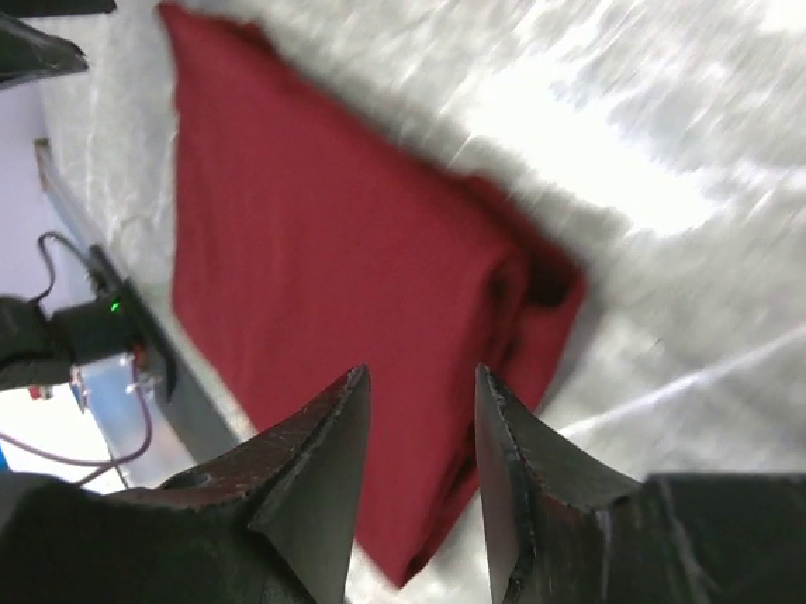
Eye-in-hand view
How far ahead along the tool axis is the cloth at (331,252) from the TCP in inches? around 3.4 inches
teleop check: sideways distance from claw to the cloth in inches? left: 1.6 inches
